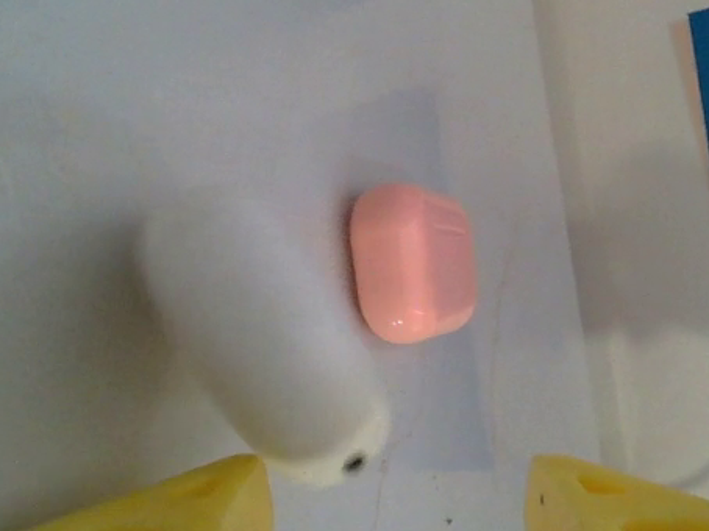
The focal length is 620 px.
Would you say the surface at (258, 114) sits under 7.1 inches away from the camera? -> yes
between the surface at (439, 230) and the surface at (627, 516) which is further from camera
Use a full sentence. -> Of the two, the surface at (439, 230) and the surface at (627, 516), the farther is the surface at (439, 230).
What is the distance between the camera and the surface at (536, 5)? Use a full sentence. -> In camera coordinates, the surface at (536, 5) has a depth of 23.0 inches.
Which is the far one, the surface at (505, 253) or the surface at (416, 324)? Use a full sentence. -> Of the surface at (505, 253) and the surface at (416, 324), the more distant from the viewpoint is the surface at (505, 253).
